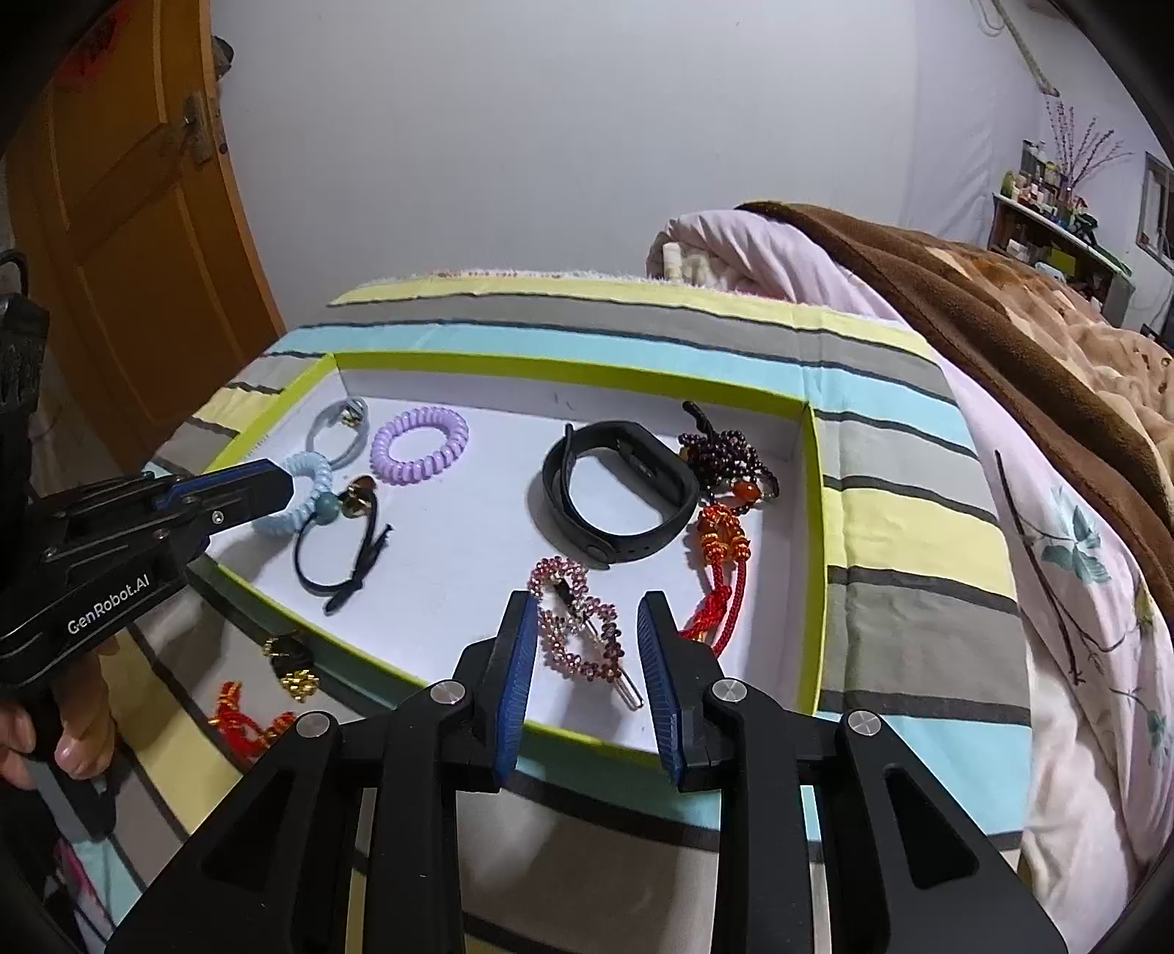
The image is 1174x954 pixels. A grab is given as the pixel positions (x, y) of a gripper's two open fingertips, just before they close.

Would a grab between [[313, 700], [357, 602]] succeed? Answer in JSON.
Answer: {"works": true}

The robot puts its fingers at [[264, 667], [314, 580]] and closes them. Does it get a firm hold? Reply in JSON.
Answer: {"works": true}

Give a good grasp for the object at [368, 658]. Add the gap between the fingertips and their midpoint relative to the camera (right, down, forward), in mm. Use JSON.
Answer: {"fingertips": [[299, 666], [330, 612]], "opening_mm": 26, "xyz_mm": [-102, 56, 143]}

